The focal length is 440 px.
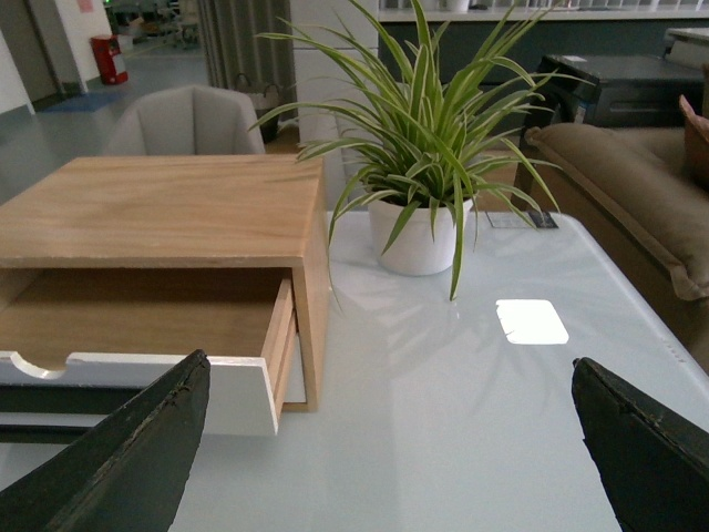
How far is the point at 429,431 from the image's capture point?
486mm

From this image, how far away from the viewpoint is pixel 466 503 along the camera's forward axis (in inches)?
16.44

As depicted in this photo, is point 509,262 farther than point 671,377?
Yes

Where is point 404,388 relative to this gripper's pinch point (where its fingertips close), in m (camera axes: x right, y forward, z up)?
(0.053, 0.437, -0.120)

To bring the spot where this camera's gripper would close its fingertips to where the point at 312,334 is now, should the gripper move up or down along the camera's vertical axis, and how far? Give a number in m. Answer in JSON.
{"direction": "down", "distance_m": 0.041}

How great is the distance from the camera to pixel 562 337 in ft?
2.010

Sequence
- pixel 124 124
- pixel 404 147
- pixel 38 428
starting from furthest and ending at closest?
1. pixel 124 124
2. pixel 404 147
3. pixel 38 428

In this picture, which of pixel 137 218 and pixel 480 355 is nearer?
pixel 137 218

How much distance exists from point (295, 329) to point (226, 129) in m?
0.927

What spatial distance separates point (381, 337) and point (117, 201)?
0.368 metres

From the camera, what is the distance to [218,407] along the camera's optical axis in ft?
1.050

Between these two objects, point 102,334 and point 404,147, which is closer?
point 102,334

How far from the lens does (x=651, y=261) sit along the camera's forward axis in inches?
42.53

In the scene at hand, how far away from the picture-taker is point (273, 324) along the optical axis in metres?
0.352

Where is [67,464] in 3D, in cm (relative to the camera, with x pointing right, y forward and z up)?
(-4.3, 6.5, -2.9)

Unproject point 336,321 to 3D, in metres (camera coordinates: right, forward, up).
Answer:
(-0.027, 0.642, -0.074)

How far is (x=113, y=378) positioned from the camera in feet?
1.003

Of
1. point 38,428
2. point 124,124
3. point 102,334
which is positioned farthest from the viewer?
point 124,124

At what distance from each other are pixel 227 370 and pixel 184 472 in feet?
0.719

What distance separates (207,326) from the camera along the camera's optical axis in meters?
0.434

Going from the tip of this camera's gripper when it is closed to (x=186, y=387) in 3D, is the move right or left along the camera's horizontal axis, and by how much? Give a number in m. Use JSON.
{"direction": "left", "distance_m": 0.040}

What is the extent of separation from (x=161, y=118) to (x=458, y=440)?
1.110 meters

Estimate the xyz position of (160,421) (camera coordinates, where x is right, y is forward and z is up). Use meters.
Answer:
(-0.034, 0.077, -0.026)

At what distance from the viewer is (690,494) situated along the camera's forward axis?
69 millimetres

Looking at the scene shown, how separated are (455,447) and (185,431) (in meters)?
0.437

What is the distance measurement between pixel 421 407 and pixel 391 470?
8.9 centimetres

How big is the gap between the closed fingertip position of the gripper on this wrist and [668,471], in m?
0.053
